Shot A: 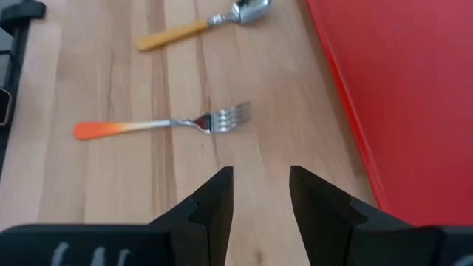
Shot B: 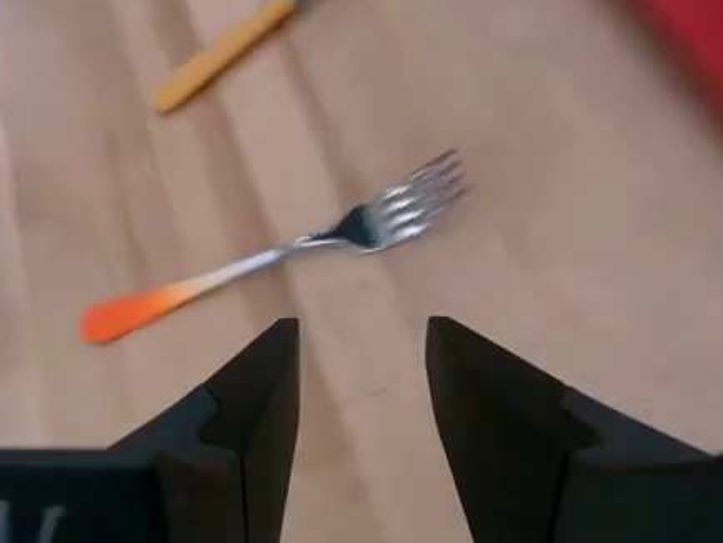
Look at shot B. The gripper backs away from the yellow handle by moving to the right.
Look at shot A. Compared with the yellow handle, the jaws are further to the right in the image.
